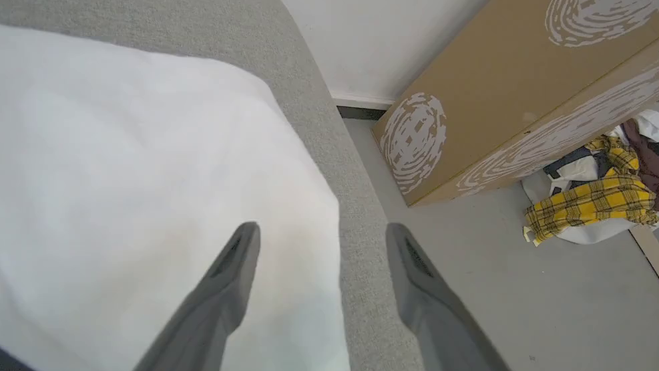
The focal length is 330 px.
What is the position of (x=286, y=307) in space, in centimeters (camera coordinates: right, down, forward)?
(-2.4, 6.7, 17.8)

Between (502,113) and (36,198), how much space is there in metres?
0.702

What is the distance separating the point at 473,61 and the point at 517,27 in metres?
0.096

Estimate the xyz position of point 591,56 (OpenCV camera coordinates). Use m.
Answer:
(0.420, -0.207, 0.526)

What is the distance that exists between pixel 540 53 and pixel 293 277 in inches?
24.72

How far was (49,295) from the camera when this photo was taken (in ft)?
0.420

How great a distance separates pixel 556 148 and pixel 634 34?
397 mm

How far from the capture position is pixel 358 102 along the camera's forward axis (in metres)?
0.861

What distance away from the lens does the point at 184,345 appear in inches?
2.61

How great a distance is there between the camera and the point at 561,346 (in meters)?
0.882

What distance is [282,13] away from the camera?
37.1cm

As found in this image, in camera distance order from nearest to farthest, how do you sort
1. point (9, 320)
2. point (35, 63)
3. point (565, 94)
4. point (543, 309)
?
point (9, 320)
point (35, 63)
point (565, 94)
point (543, 309)

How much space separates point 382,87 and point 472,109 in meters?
0.246

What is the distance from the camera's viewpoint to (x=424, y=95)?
0.785 m

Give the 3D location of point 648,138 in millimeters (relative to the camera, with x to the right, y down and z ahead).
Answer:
(1006, -148, 1021)

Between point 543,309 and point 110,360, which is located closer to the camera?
point 110,360

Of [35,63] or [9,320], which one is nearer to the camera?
[9,320]

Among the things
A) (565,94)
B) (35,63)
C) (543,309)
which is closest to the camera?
(35,63)

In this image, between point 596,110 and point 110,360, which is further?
point 596,110

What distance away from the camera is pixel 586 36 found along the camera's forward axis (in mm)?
529

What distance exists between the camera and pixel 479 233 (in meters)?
0.953

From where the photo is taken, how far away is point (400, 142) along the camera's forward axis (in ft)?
2.789

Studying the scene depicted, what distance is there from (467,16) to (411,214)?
1.552 feet
